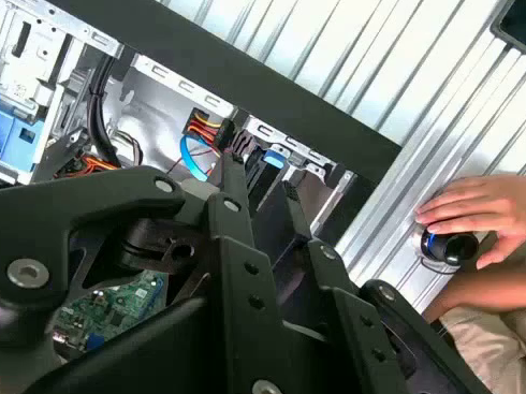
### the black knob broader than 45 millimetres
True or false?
False

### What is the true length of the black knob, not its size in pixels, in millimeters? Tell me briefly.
It's about 47 millimetres long.

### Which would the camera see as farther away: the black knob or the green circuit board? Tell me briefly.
It's the green circuit board.

